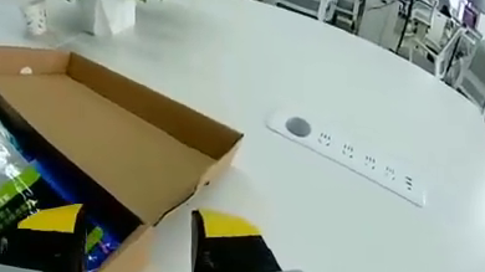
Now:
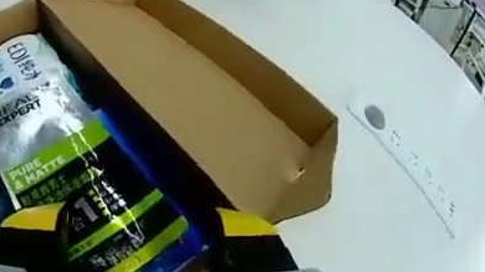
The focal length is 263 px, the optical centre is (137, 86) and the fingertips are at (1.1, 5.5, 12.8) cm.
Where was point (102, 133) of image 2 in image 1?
[35, 175]
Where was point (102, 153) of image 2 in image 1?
[36, 189]
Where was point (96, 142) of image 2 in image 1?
[30, 182]
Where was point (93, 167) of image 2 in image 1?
[30, 199]
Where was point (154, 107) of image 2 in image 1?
[73, 152]
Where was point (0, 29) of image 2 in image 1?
out of view
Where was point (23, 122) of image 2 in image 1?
out of view
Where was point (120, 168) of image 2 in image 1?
[48, 198]
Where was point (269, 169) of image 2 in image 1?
[174, 184]
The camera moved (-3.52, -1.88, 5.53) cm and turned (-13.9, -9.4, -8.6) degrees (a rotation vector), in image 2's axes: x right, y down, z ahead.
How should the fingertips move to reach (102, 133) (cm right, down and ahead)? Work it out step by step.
In image 1: (35, 175)
Lens distortion: too large to triangulate
Depth ≈ 17.1 cm
Right of the camera = (x − centre x) × depth / focal length = (102 − 137) × 17.1 / 263 = -2.3 cm
Down from the camera = (y − centre y) × depth / focal length = (133 − 86) × 17.1 / 263 = 3.1 cm
From the fingertips = (right, down, depth) − fingertips = (-2.3, 3.1, 17.1) − (1.1, 5.5, 12.8) = (-3.4, -2.4, 4.3) cm
Between the fingers? no
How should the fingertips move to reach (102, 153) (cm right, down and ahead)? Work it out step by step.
In image 1: (36, 189)
Lens distortion: too large to triangulate
Depth ≈ 16.1 cm
Right of the camera = (x − centre x) × depth / focal length = (102 − 137) × 16.1 / 263 = -2.1 cm
Down from the camera = (y − centre y) × depth / focal length = (153 − 86) × 16.1 / 263 = 4.1 cm
From the fingertips = (right, down, depth) − fingertips = (-2.1, 4.1, 16.1) − (1.1, 5.5, 12.8) = (-3.2, -1.4, 3.3) cm
Between the fingers? no
